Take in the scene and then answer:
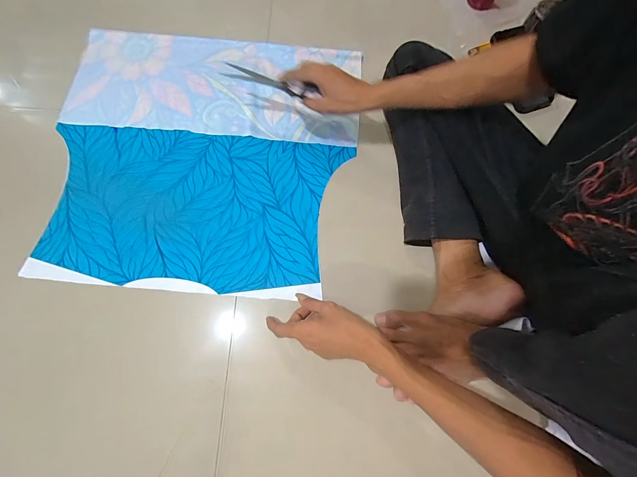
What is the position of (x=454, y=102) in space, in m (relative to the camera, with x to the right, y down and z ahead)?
(0.192, -0.193, 0.420)

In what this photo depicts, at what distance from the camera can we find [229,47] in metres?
0.62

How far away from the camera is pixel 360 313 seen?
45.6 centimetres

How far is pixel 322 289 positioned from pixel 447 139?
1.027 ft

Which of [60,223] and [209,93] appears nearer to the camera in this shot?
[60,223]

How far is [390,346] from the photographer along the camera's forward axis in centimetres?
34.7

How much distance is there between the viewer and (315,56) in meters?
0.61

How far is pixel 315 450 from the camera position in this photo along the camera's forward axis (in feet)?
1.38

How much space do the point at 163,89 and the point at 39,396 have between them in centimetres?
61.9

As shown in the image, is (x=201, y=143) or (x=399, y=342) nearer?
(x=399, y=342)

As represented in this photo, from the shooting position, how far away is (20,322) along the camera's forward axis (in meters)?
0.56

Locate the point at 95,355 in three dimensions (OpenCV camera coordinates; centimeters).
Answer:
(-45.2, 23.6, 60.0)

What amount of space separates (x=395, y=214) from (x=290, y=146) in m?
0.23

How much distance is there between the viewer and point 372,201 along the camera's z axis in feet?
1.67

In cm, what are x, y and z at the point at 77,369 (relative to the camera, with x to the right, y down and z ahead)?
(-47.0, 25.6, 57.8)

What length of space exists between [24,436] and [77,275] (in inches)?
11.64

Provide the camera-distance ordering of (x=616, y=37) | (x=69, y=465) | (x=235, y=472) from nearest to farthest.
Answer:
(x=616, y=37) → (x=235, y=472) → (x=69, y=465)

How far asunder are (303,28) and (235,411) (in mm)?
1005

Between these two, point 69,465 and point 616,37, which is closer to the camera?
point 616,37

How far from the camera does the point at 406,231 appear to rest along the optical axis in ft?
1.54

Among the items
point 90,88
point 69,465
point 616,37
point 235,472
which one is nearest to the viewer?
point 616,37

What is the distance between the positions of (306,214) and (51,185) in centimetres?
56.5

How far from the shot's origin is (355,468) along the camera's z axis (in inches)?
16.12
